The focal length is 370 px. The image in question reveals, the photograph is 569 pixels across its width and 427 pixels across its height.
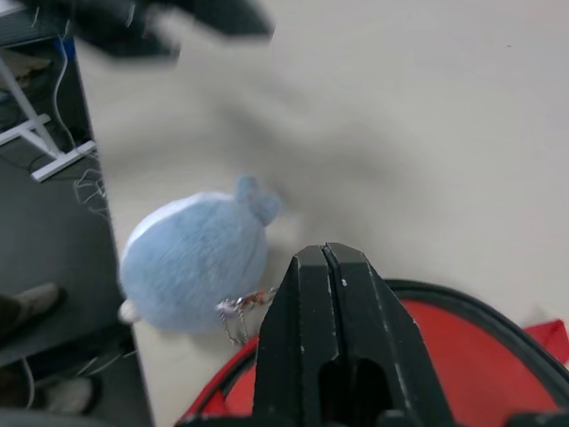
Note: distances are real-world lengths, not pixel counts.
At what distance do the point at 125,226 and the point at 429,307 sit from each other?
21.6cm

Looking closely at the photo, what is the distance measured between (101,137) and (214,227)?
228 millimetres

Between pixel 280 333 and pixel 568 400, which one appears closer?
pixel 280 333

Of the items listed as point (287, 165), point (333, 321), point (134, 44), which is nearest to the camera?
point (333, 321)

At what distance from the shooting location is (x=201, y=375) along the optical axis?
203mm

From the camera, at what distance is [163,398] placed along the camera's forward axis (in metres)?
0.196

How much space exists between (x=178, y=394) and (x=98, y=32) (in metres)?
0.180

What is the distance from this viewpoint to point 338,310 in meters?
0.069

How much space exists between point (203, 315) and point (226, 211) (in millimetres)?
56

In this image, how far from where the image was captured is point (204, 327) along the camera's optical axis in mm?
201

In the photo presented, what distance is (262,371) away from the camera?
0.061 m

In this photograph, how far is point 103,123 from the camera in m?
0.366

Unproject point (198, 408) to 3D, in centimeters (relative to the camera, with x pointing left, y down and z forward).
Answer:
(4.2, 9.5, 17.9)

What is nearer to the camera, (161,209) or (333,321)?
(333,321)

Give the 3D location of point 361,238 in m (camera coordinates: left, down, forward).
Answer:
(-0.053, 0.017, 0.258)

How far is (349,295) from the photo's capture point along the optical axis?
0.230ft

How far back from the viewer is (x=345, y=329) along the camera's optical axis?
0.208 feet

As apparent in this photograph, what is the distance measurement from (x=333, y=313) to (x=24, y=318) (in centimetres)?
112.8

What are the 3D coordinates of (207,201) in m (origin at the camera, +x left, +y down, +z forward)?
(0.041, -0.006, 0.197)

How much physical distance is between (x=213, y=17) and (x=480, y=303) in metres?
0.218

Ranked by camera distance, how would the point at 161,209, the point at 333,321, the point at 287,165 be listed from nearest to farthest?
the point at 333,321 < the point at 161,209 < the point at 287,165

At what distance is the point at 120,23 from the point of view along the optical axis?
0.147 m

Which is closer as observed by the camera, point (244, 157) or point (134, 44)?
point (134, 44)
